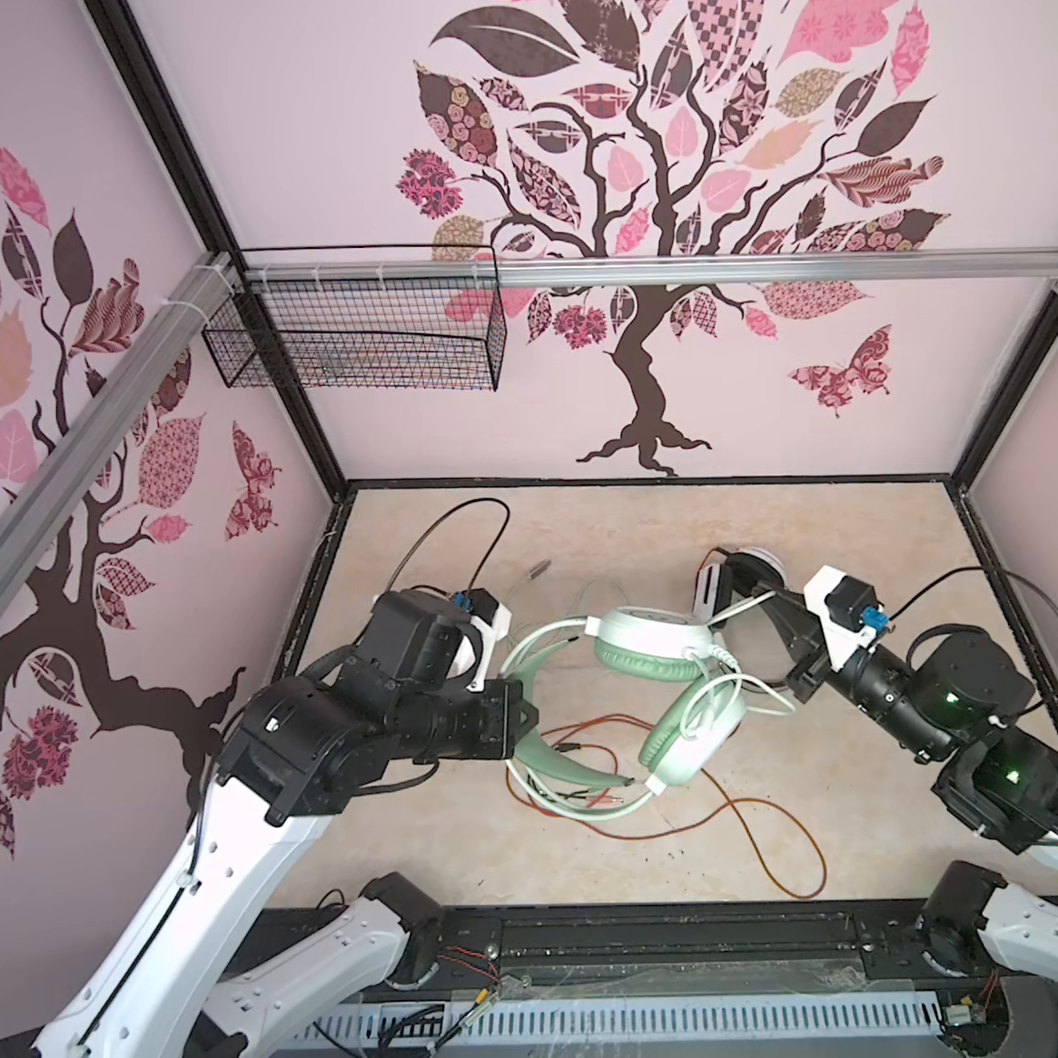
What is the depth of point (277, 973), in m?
0.525
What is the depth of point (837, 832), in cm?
84.7
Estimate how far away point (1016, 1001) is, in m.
0.725
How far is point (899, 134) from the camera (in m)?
0.826
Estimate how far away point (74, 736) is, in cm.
68.2
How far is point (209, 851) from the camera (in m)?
0.390
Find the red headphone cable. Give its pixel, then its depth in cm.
(732, 807), 86.2 cm
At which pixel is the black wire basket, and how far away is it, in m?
(364, 318), 0.962 m
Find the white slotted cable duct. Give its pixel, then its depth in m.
(618, 1019), 0.718 m
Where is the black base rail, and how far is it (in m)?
(483, 948), 0.752 m
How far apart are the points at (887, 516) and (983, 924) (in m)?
0.703
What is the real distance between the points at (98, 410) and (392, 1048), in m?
0.740
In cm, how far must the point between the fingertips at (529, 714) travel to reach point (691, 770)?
19.7
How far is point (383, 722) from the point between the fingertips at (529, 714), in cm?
22.0
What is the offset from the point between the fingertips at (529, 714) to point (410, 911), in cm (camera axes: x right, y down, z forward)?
-11.8, 19.4, -0.3
